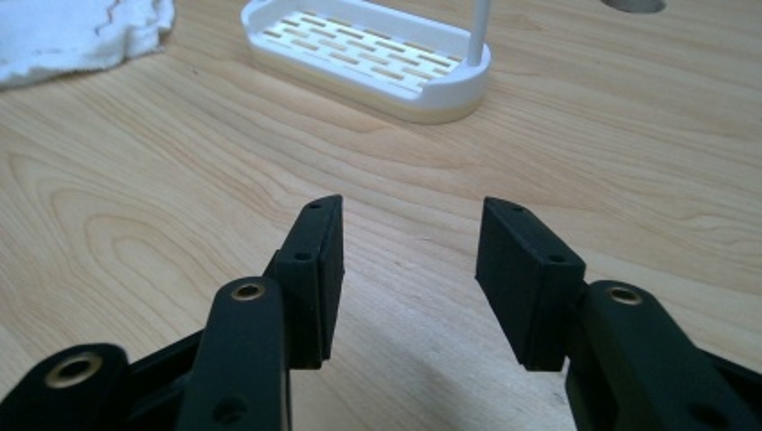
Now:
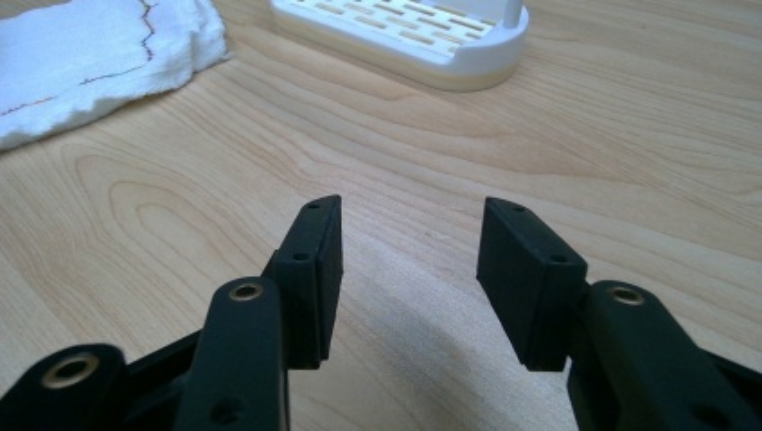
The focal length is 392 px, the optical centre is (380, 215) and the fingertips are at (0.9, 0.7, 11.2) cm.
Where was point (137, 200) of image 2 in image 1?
[113, 233]
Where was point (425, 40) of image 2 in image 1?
[396, 76]
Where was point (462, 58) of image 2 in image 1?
[431, 93]
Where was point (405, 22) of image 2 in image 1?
[376, 58]
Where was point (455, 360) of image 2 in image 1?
[423, 384]
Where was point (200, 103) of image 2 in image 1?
[177, 137]
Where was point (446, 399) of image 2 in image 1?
[414, 424]
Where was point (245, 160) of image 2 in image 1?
[221, 193]
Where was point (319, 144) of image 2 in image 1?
[294, 176]
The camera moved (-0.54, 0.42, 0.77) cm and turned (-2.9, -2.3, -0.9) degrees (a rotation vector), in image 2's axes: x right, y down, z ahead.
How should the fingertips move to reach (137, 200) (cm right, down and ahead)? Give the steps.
In image 1: (113, 233)
Lens distortion: small
Corrected for the turn = (113, 233) rotated by (2.9, 2.3, 0.9) degrees = (136, 209)
Parallax in y = 209 - 200 = 9 px, too small to triangulate
Depth ~ 16.9 cm
Right of the camera = (x - centre x) * depth / focal length = (137 - 380) * 16.9 / 392 = -10.5 cm
Down from the camera = (y - centre y) * depth / focal length = (200 - 215) * 16.9 / 392 = -0.6 cm
Offset = (right, down, depth) - fingertips = (-10.5, -0.6, 16.9) - (0.9, 0.7, 11.2) = (-11.4, -1.3, 5.7) cm
If I closed now, would that point be between the fingertips? no
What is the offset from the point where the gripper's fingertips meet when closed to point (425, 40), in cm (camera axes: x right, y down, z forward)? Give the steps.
In image 1: (396, 76)
Lens distortion: small, but the parallax is too slight for a reliable depth
Depth ~ 21.4 cm
Right of the camera = (x - centre x) * depth / focal length = (425 - 380) * 21.4 / 392 = 2.5 cm
Down from the camera = (y - centre y) * depth / focal length = (40 - 215) * 21.4 / 392 = -9.6 cm
Offset = (right, down, depth) - fingertips = (2.5, -9.6, 21.4) - (0.9, 0.7, 11.2) = (1.6, -10.3, 10.2) cm
If I closed now, would that point be between the fingertips? no
